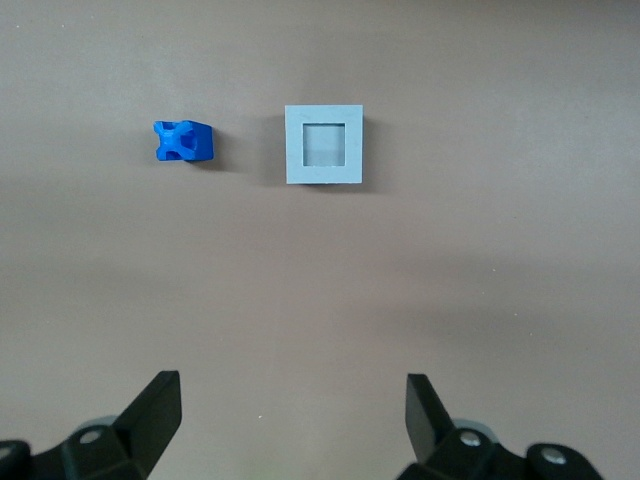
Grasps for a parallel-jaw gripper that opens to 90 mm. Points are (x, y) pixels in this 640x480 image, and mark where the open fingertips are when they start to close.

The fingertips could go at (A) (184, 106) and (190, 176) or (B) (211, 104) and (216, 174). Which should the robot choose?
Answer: A

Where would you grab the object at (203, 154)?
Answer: [[177, 113], [189, 170]]

